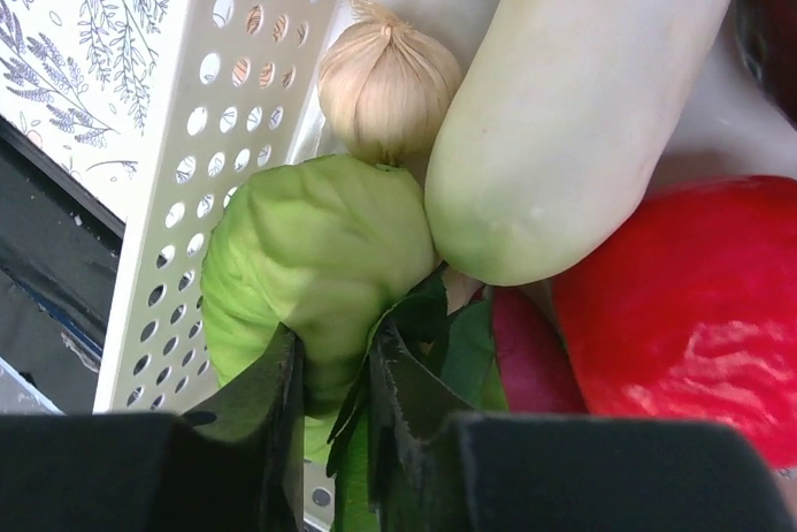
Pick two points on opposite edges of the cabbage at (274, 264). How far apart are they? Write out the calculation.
Real size ≈ 5.1 cm
Edge pixels: (214, 229), (374, 324)
Size in pixels = √((374 − 214)² + (324 − 229)²) = 186 px
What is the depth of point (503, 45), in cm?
12.3
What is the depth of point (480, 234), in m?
0.127
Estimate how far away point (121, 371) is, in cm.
16.2
